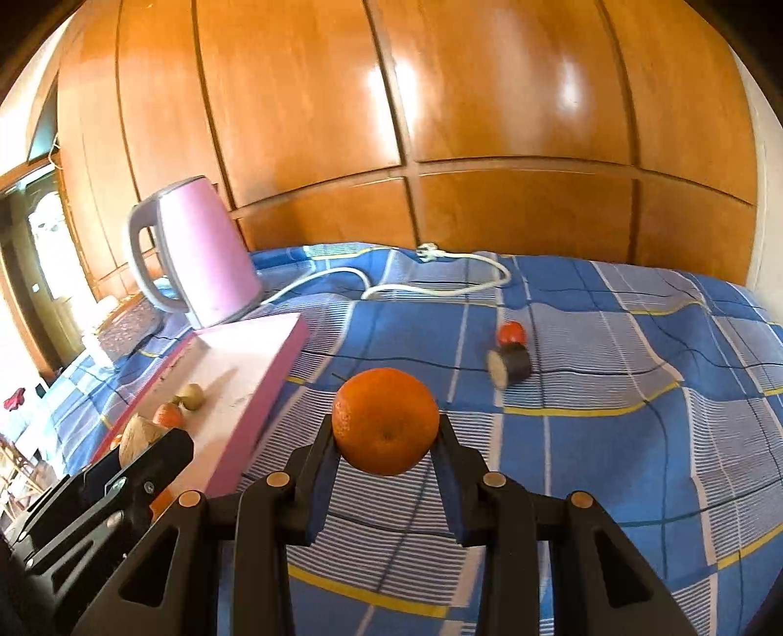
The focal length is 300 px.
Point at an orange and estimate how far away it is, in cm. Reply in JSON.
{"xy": [384, 414], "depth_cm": 9.7}
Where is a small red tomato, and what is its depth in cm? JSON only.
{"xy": [512, 332], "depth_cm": 26.1}
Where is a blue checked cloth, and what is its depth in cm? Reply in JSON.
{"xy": [637, 376], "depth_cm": 20.2}
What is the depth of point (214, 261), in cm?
38.4
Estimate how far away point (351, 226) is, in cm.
51.2
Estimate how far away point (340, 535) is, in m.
0.15
